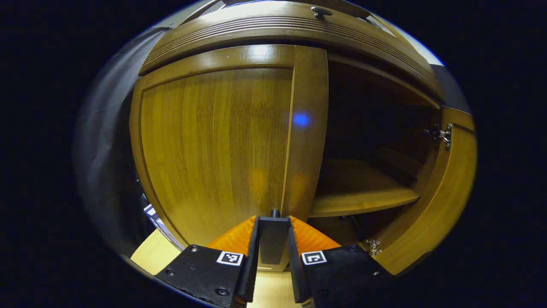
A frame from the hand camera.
**Question:** What's the distance to pixel (x=312, y=247) from the camera position?
**Answer:** 7.5 centimeters

**Question:** What's the distance to pixel (x=263, y=214) from the camera position?
**Answer:** 14.5 centimeters

**Question:** What's the distance to pixel (x=227, y=69) from the camera position?
**Answer:** 9.8 centimeters

**Question:** What's the distance to pixel (x=348, y=202) from the camera position?
**Answer:** 15.9 centimeters

**Question:** What's the distance to pixel (x=317, y=56) from the camera position?
**Answer:** 8.7 centimeters

**Question:** What's the distance to pixel (x=202, y=224) from the camera position?
**Answer:** 16.5 centimeters

**Question:** Estimate depth: pixel (x=186, y=192).
**Answer:** 14.6 centimeters

